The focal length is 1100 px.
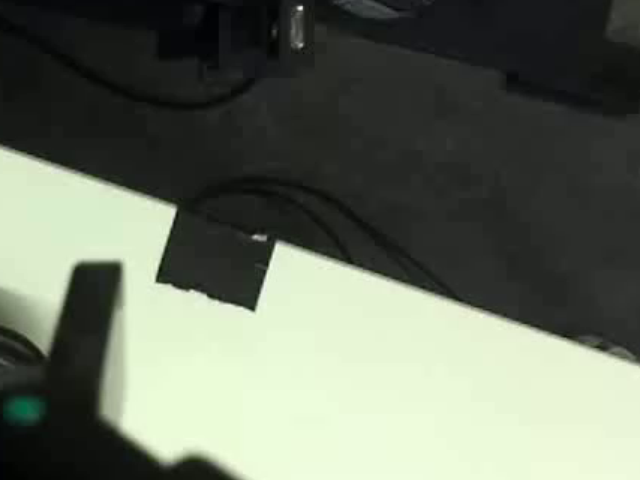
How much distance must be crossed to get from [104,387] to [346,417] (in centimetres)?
39.5

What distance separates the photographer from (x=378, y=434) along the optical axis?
1.721 feet

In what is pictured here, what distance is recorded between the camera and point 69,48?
1.149m

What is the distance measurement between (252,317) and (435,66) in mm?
862

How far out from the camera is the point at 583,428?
56.4 centimetres

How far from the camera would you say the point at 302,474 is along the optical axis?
514 mm

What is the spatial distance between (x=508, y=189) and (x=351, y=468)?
874mm

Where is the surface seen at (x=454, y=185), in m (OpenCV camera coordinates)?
(0.157, -0.066, 1.329)

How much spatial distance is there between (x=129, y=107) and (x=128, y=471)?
43.69 inches

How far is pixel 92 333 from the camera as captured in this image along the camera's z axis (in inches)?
5.17

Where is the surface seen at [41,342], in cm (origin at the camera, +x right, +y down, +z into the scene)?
(-11.8, 4.4, 46.0)

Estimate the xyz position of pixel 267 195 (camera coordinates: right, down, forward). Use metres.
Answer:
(-0.061, -0.051, 1.247)

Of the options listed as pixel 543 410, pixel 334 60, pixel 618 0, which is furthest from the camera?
pixel 618 0

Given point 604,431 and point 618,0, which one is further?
point 618,0

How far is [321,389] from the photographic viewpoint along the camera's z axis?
1.676 ft

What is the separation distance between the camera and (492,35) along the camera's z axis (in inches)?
21.11

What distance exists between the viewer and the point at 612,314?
1.423 meters

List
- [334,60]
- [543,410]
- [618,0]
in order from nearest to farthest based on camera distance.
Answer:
[543,410]
[334,60]
[618,0]

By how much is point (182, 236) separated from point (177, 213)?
10 millimetres

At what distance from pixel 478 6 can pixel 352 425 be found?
206 millimetres

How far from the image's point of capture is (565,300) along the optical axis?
1.399 meters

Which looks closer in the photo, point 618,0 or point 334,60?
point 334,60
